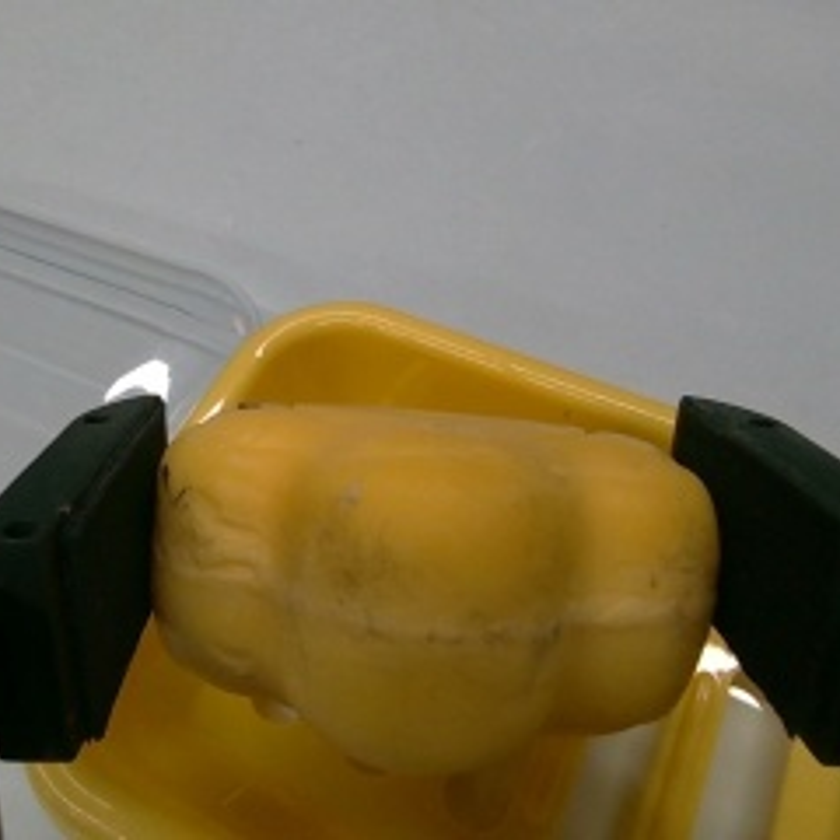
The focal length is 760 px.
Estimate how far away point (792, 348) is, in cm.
16.7
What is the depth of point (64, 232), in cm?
20.6
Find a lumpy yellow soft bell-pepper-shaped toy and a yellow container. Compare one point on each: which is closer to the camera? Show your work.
Lumpy yellow soft bell-pepper-shaped toy: at (432, 572), depth: about 6.6 cm
Yellow container: at (201, 771), depth: about 12.0 cm
Comparison: 6.6 < 12.0
Answer: lumpy yellow soft bell-pepper-shaped toy
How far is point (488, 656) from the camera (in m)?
0.067
